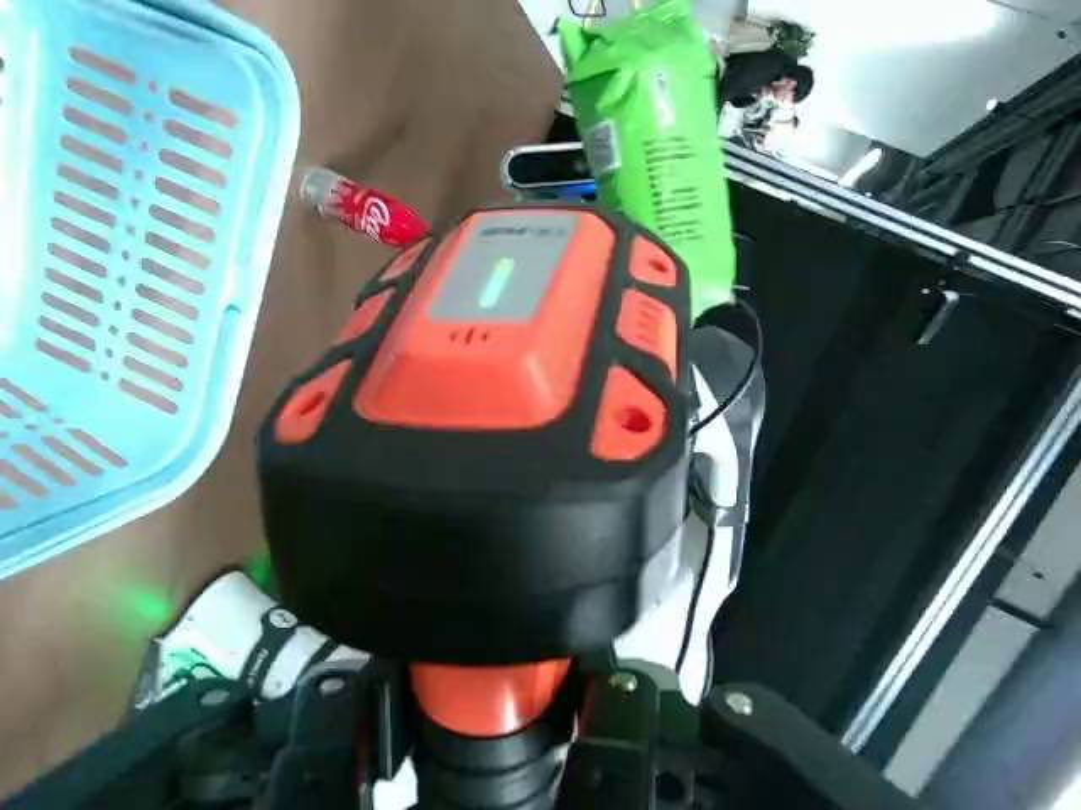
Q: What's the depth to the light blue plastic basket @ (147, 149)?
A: Approximately 17.0 inches.
